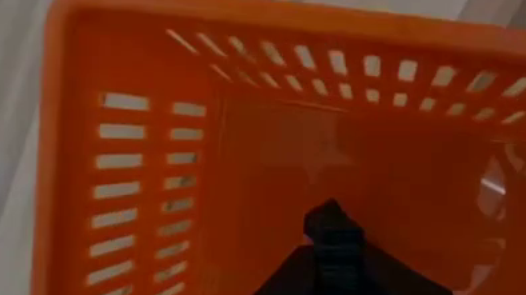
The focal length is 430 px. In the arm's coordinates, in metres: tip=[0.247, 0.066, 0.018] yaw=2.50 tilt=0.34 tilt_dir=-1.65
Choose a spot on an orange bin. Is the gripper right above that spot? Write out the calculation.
Orange bin: at (514, 150)
Going straight down, the gripper lands at: (345, 268)
Gap right in the image ~ 0.045 m
Gap up in the image ~ 0.030 m
Image right, in the arm's axes = (cos(yaw), sin(yaw)) = (cos(2.50), sin(2.50)) = (-0.801, 0.598)
Image up, in the arm's axes = (-sin(yaw), cos(yaw)) = (-0.598, -0.801)
Move = gap right * image right + gap up * image up = 0.045 * (-0.801, 0.598) + 0.030 * (-0.598, -0.801) = (-0.054, 0.003) m
New position = tip + move = (0.247, 0.066) + (-0.054, 0.003) = (0.193, 0.069) m
Length of the move = sqrt((-0.054)**2 + 0.003**2) = 0.054 m
Lined up (within 0.02 m)? 0.054 >= 0.02, so no
